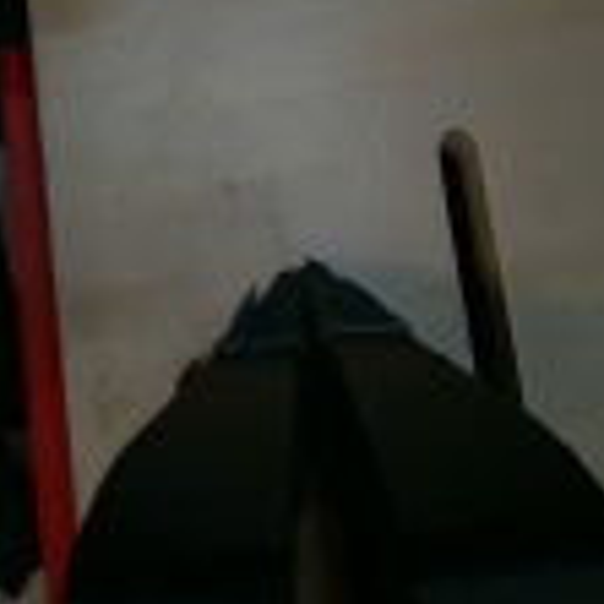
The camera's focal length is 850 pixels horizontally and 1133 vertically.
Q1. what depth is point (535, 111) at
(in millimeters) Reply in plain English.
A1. In camera coordinates, point (535, 111) has a depth of 158 millimeters.

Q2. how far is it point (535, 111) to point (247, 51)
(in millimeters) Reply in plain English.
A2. As the crow flies, point (535, 111) to point (247, 51) is 54 millimeters.

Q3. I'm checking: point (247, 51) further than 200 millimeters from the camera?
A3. No.

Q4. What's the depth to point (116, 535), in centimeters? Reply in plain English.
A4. In camera coordinates, point (116, 535) has a depth of 7.8 centimeters.

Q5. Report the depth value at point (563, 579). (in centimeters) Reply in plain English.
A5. The z-distance from the camera to point (563, 579) is 7.5 centimeters.

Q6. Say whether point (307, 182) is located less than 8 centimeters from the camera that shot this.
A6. No.

